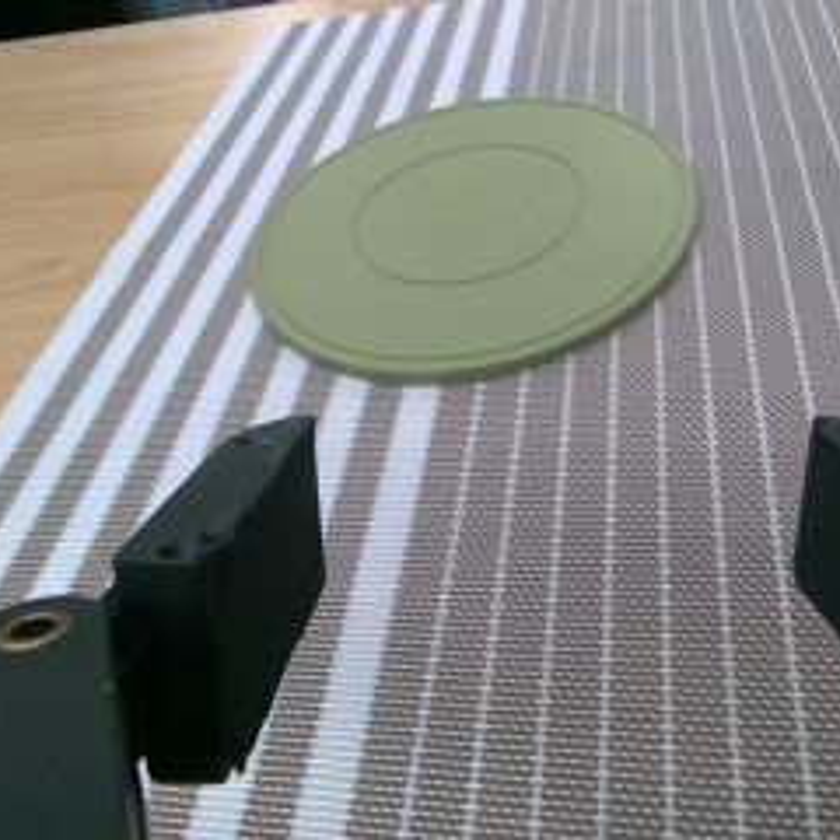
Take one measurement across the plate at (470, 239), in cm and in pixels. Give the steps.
Actual span ~ 15.5 cm
Edges: (257, 241), (687, 241)
Span in pixels = 687 - 257 = 430 px
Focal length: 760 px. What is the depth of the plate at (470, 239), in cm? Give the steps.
Distance from the camera = focal length * actual span / span in pixels = 760 * 15.5 / 430 = 27.4 cm
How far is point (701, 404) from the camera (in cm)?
20.4
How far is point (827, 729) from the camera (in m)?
0.148
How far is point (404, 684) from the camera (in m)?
0.168
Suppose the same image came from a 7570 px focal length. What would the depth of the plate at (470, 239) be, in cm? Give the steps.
Distance from the camera = focal length * actual span / span in pixels = 7570 * 15.5 / 430 = 272.9 cm
